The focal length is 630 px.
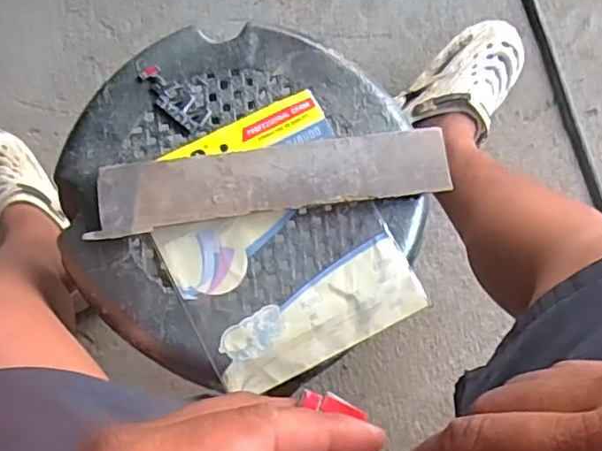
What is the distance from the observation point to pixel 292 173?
0.525m

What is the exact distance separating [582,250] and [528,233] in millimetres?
84

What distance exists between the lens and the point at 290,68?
56.9cm

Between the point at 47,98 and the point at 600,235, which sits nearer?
the point at 600,235

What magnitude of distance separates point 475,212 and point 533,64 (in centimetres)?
44.3

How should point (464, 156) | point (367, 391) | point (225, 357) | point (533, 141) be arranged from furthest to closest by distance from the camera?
1. point (533, 141)
2. point (367, 391)
3. point (464, 156)
4. point (225, 357)

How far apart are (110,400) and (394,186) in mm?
278

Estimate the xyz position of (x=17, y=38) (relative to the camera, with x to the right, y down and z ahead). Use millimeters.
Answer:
(-469, -309, 1033)

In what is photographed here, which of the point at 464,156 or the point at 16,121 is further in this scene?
the point at 16,121

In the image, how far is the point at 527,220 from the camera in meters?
0.633

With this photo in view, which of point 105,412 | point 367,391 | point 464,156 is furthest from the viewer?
point 367,391

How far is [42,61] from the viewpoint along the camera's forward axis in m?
1.023

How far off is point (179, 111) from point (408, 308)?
0.260 m

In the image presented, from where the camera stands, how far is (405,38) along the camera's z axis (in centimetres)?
105.4

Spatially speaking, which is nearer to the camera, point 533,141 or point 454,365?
point 454,365

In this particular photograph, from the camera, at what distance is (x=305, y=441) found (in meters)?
0.216

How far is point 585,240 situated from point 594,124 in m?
0.555

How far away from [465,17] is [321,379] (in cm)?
63.8

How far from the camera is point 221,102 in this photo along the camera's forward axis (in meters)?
0.562

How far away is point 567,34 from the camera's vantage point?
106.1 cm

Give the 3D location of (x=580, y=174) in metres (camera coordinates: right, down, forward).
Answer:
(0.438, -0.080, 1.005)

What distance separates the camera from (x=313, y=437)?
0.713 feet

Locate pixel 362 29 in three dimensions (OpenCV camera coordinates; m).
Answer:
(0.101, -0.324, 1.051)
